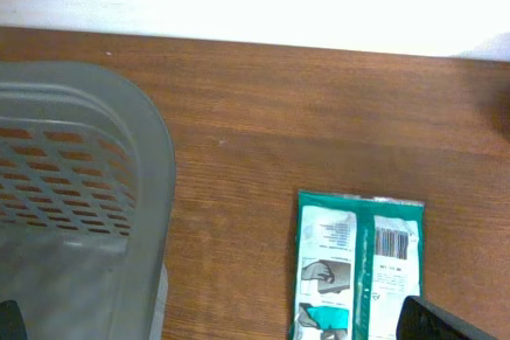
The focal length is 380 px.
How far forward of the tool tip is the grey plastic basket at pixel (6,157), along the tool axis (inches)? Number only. 7.0
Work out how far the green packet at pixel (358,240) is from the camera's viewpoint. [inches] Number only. 16.6
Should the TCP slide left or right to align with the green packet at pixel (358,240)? right
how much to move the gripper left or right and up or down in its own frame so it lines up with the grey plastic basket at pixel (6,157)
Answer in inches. left 5.8; down 1.0
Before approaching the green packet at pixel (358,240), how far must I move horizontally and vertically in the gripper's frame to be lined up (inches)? right 6.4; down 6.6
